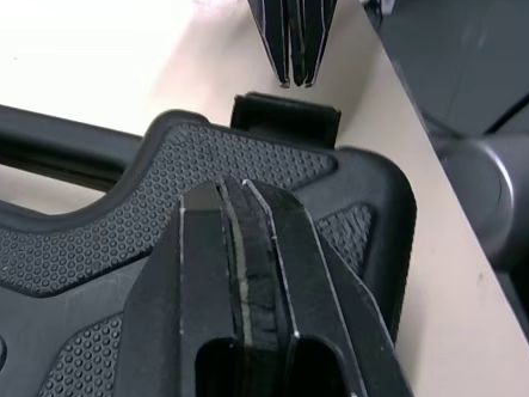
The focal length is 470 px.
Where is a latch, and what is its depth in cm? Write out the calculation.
Position in the image: (287, 118)
Endpoints: (233, 108), (336, 129)
Apparent span = sqrt((336 - 233)^2 + (129 - 108)^2) = 105 px
True span ≈ 3.1 cm
Depth = focal length * true span / apparent span = 470 * 3.1 / 105 = 13.9 cm
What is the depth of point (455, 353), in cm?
14.0
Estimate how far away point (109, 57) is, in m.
0.255
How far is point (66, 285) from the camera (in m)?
0.103
